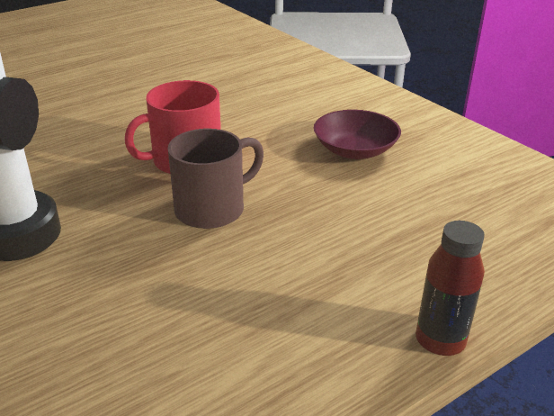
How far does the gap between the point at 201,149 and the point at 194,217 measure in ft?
0.273

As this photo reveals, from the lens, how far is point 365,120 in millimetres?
851

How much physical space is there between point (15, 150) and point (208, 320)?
0.799 ft

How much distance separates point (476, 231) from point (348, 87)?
52.7 centimetres

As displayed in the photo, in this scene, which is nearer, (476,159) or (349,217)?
(349,217)

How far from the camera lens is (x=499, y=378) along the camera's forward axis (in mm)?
1532

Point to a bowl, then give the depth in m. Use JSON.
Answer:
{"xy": [357, 133], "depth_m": 0.849}

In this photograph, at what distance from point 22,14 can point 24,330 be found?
0.910 m

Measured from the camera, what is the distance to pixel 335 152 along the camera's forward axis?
0.791 m

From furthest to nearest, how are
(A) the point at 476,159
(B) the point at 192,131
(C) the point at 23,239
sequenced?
(A) the point at 476,159 > (B) the point at 192,131 > (C) the point at 23,239

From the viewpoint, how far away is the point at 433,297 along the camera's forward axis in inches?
20.31

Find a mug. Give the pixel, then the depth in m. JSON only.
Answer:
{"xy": [173, 119], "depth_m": 0.730}

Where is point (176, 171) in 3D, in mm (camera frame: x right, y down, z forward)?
(-103, -38, 657)

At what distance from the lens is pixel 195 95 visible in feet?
2.632

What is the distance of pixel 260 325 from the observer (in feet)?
1.863

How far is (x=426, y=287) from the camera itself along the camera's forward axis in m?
0.523

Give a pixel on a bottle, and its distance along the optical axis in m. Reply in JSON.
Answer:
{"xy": [451, 289], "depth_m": 0.502}

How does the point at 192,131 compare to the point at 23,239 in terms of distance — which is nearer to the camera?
the point at 23,239

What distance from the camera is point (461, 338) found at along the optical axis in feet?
1.750

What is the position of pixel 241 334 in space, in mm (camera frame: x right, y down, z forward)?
(-31, 110, 559)
